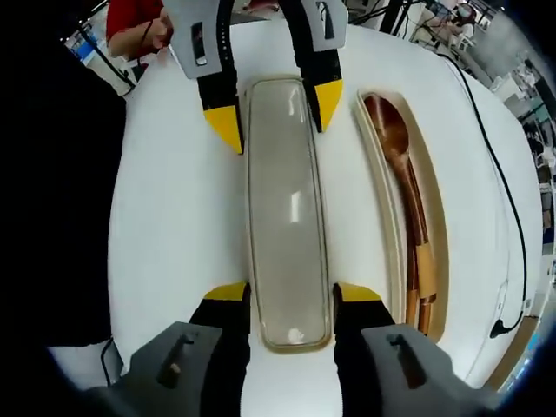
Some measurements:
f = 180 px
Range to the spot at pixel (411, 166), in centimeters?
Seen from the camera, the spot at pixel (411, 166) lies at a depth of 12.5 centimeters.
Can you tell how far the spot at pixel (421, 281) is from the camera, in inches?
The spot at pixel (421, 281) is at a depth of 4.2 inches.
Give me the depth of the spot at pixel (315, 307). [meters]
The spot at pixel (315, 307) appears at a camera distance of 0.111 meters.
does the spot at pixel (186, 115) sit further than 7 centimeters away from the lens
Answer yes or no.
Yes
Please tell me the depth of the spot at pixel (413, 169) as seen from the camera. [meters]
The spot at pixel (413, 169) has a depth from the camera of 0.125 meters.
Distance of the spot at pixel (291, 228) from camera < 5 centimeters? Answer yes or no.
No
